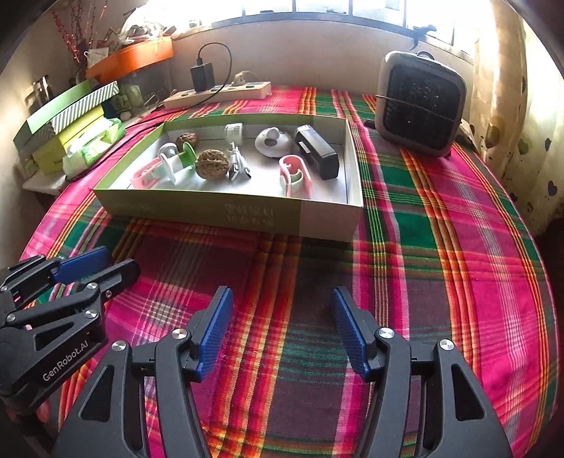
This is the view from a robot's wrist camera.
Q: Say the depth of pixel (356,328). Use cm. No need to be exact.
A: Depth: 8 centimeters.
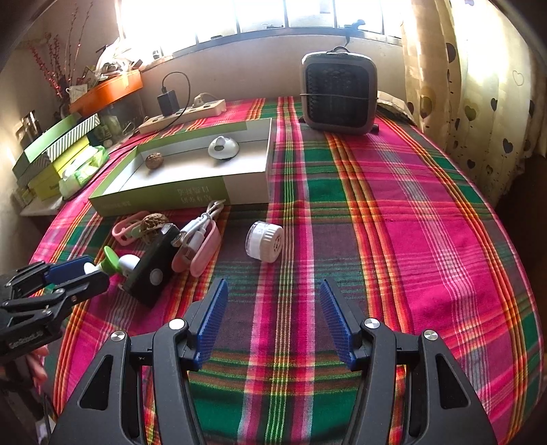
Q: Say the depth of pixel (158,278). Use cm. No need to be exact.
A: Depth: 14 centimeters.
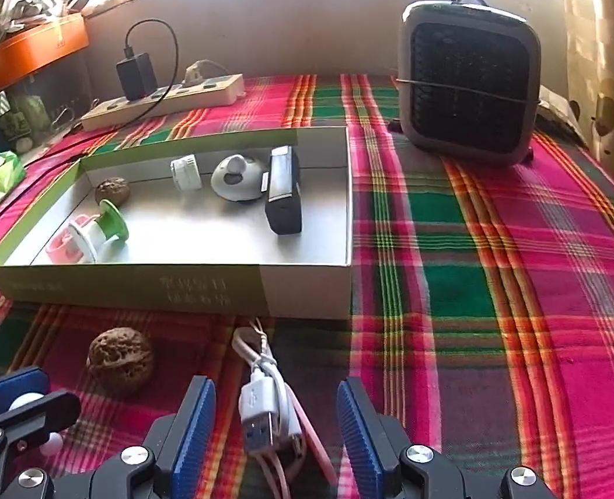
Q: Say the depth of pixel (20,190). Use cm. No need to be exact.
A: Depth: 34 centimeters.
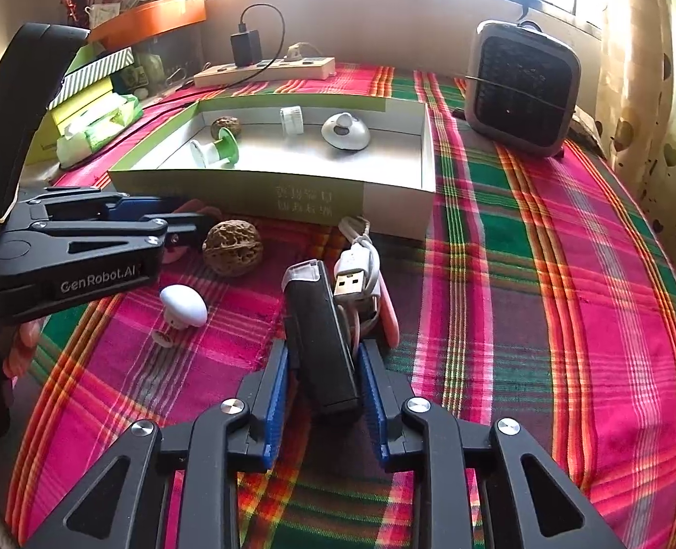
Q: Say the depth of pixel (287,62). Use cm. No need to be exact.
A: Depth: 41 centimeters.
